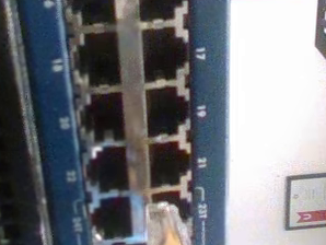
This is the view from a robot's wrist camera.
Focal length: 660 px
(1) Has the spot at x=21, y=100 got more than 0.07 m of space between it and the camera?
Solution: Yep.
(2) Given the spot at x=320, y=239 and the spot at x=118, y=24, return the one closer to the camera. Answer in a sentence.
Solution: That would be the spot at x=118, y=24.
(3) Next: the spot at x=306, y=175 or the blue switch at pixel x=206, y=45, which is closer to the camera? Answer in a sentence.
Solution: The nearer one is the blue switch at pixel x=206, y=45.
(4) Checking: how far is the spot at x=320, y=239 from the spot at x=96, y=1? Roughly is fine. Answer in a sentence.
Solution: I'd say 6.27 m.
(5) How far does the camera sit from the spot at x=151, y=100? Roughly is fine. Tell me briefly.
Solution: Close to 0.16 m.
